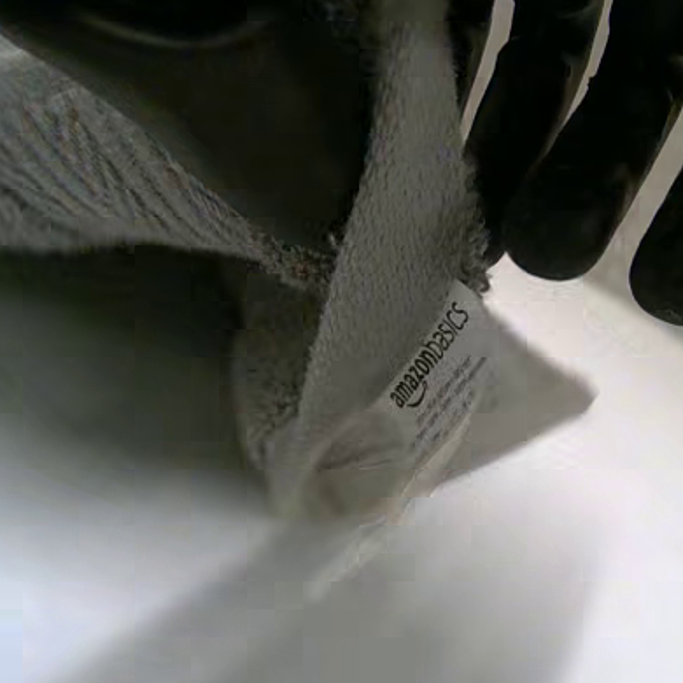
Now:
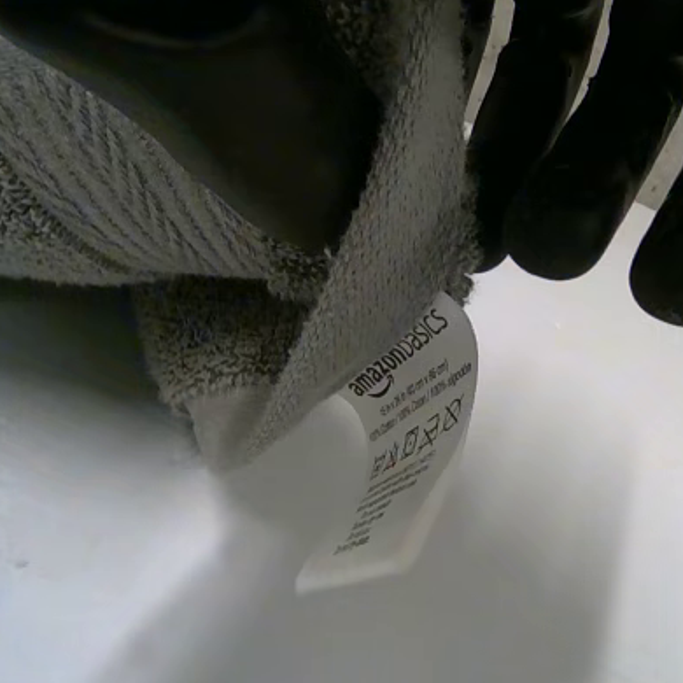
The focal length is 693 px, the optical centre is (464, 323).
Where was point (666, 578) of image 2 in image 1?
out of view
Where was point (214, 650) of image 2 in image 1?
out of view
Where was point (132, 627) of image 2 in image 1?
out of view
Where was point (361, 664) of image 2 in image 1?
out of view
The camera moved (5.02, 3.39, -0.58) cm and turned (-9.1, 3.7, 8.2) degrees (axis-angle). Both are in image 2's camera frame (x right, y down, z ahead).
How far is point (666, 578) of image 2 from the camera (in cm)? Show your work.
Match in image 1: out of view, so can't triangulate
Estimated depth ≈ 20.8 cm
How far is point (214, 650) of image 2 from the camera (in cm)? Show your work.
Match in image 1: out of view, so can't triangulate
Estimated depth ≈ 13.9 cm
